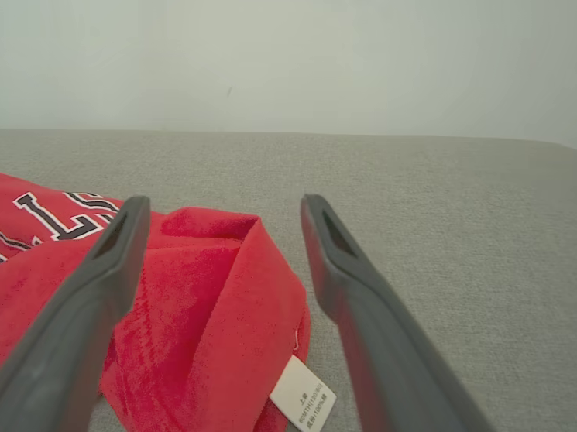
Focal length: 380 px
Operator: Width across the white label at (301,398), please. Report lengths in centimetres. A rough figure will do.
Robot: The white label at (301,398) is roughly 3 cm across.
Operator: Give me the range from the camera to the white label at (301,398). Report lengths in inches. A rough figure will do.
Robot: The white label at (301,398) has a depth from the camera of 8 in.
